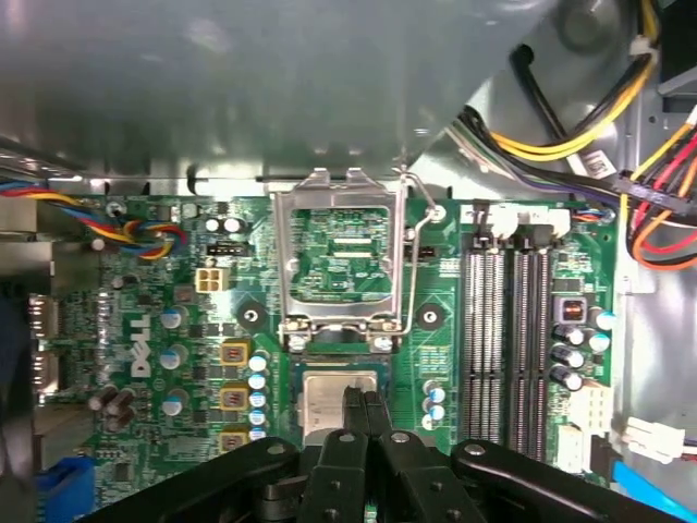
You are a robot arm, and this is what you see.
how far is it the point at (272, 259) to the point at (577, 463)
Measure in mm. Leave out the unit.
Answer:
155
The point at (272, 259) is how far from the camera (mm)? Leave out the unit.
Answer:
180
I'd like the distance from the camera to the point at (402, 205). Measure in mm. Leave out the unit.
Answer:
153
What's the camera's distance to the point at (279, 402) (mm)? Leave out the unit.
Answer:
182
how far away is the point at (76, 503) from the camera in this shot
Measure in mm. Leave out the unit.
Answer:
171
What's the camera depth reading for the point at (577, 463) (mm)? Leave out the unit.
Answer:
181
Under 360 mm from the camera, the point at (630, 41)?
Answer:
Yes.
